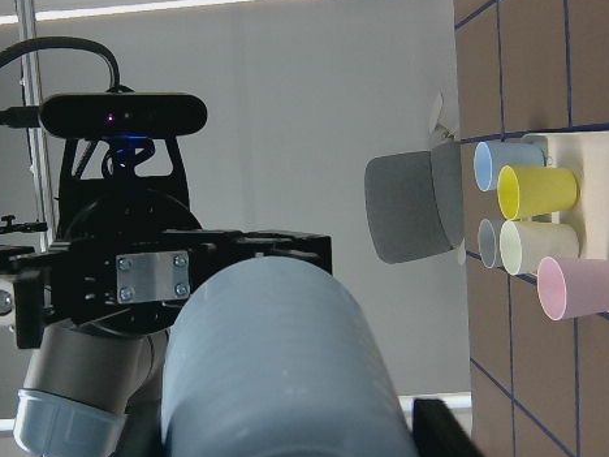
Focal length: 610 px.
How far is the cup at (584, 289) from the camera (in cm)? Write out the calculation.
Actual span ≈ 6.3 cm
Edge pixels: (584, 259), (584, 314)
Span in pixels = 314 − 259 = 55 px
Distance = focal length × actual span / span in pixels = 610 × 6.3 / 55 = 69.9 cm
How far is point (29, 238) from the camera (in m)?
1.419
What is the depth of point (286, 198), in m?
2.513
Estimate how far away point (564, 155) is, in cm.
84.2
